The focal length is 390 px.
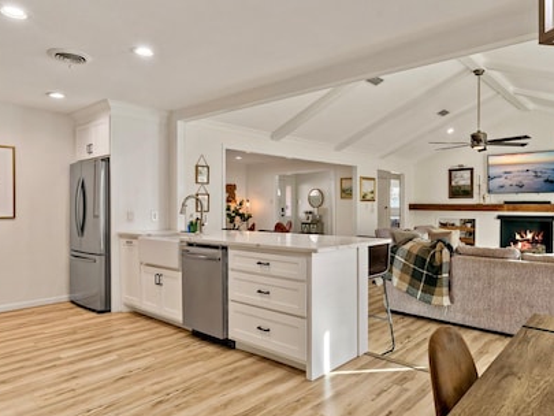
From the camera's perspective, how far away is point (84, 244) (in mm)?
4694

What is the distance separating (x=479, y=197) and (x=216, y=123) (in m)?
6.10

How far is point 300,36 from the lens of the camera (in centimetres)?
268

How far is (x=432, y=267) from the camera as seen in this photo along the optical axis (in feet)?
12.3

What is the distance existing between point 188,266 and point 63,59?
1917 mm

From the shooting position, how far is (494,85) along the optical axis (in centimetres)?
596

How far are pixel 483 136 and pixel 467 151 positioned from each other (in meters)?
3.29

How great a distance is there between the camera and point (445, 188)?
29.1 feet

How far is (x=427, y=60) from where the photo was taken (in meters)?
2.66

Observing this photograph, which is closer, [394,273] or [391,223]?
[394,273]

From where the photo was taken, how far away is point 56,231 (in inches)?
197

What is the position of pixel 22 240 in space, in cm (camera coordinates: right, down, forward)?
(-289, 37, 476)

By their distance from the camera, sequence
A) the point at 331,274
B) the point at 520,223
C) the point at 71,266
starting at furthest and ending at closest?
the point at 520,223
the point at 71,266
the point at 331,274

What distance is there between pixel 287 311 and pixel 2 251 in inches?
142

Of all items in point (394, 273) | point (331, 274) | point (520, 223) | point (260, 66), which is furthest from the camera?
point (520, 223)

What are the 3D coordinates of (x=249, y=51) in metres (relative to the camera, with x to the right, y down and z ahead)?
(-0.19, -1.18, 2.96)

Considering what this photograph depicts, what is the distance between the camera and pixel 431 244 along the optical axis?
3.93 m

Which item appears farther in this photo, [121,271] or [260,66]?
[121,271]

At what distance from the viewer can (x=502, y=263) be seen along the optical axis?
3.41m

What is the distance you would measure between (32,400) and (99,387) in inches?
14.2

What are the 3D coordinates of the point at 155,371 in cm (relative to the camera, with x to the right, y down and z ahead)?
(-85, 116, 288)

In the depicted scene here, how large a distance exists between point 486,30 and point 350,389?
94.7 inches
